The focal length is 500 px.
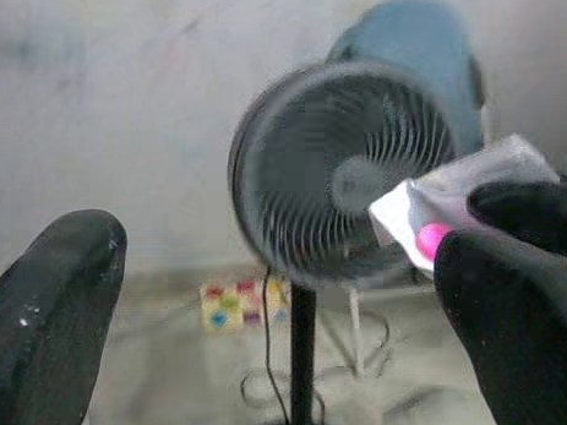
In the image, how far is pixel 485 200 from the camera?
22.3cm

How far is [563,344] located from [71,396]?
70 millimetres

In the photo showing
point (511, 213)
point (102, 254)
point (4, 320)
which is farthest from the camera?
point (511, 213)

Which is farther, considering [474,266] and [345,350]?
[345,350]

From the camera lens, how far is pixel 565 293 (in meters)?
0.072

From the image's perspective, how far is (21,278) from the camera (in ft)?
0.224

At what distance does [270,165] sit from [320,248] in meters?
0.114

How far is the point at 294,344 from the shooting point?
76.5 centimetres

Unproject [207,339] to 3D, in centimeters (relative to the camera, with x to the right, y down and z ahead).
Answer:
(-18.5, 30.8, 120.1)

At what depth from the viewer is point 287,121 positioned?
0.502 metres

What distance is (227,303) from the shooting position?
132.3 centimetres

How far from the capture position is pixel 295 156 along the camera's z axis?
0.517m

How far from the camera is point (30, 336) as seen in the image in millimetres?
59

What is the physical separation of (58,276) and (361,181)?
0.481 meters

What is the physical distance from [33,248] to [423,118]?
513mm

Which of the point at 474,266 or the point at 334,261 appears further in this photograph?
the point at 334,261

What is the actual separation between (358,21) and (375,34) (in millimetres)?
64

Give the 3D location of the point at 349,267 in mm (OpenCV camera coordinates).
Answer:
(74, 62, 573)

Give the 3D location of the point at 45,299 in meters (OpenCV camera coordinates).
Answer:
(-0.032, 0.012, 0.065)

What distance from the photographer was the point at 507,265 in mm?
82

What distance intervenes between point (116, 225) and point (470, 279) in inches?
2.65

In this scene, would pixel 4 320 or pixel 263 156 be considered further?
pixel 263 156

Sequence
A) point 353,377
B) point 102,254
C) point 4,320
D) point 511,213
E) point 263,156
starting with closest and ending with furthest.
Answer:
point 4,320, point 102,254, point 511,213, point 263,156, point 353,377
